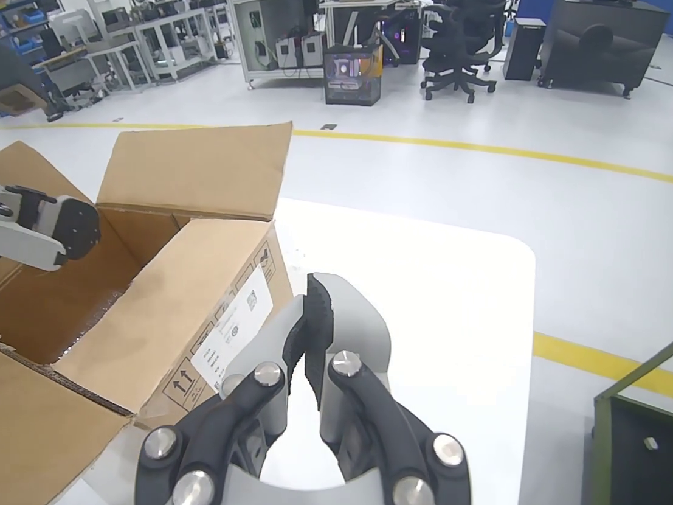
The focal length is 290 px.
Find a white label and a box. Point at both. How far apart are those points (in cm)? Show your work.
White label: at (249, 311), depth ≈ 32.6 cm
Box: at (22, 415), depth ≈ 20.3 cm
Offset across the image ≈ 16.4 cm
Depth offset = 32.6 - 20.3 = 12.3 cm
Straight-line distance = √(offset across the image² + depth offset²) = √(16.4² + 12.3²) = 20.5 cm
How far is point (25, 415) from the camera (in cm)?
20.3
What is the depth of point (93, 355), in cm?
24.6
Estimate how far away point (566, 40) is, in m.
2.135
